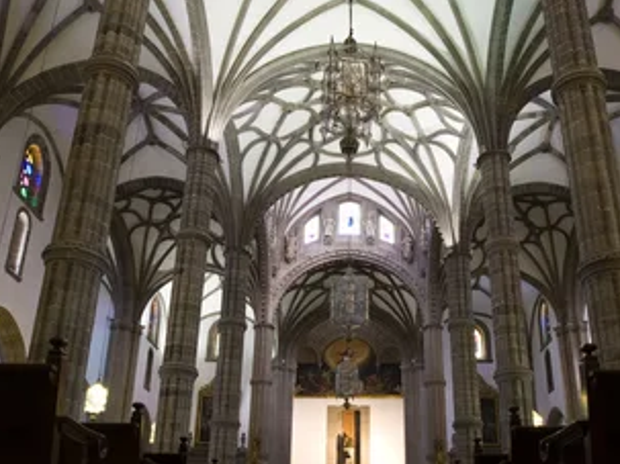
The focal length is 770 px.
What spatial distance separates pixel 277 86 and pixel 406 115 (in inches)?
191

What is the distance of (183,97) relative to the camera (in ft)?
64.8

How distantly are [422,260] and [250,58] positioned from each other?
13.7 metres

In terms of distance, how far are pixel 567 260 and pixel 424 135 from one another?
8018 mm

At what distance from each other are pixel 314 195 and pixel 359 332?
11750 mm

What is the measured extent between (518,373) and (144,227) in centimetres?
1632

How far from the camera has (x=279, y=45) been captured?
68.3ft

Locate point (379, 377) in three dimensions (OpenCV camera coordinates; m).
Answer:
(3.68, 7.56, 40.98)

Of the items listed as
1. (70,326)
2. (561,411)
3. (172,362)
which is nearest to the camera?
(70,326)

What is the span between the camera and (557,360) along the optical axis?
3057 centimetres

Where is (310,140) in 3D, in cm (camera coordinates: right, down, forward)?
(1, -317, 2631)

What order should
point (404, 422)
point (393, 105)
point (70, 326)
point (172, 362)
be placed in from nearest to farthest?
point (70, 326) → point (172, 362) → point (393, 105) → point (404, 422)

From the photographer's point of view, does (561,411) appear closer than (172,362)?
No

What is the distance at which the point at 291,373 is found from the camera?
37.9 m

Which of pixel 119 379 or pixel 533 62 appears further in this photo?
pixel 119 379

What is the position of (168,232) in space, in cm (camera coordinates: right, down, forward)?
(-527, -4, 2932)

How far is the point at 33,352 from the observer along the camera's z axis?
10808 millimetres

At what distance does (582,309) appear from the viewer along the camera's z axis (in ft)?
93.3

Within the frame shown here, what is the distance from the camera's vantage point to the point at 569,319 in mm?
28415

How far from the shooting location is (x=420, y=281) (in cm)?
3138

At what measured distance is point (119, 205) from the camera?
1111 inches

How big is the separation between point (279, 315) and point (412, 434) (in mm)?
8248

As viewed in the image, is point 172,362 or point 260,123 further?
point 260,123
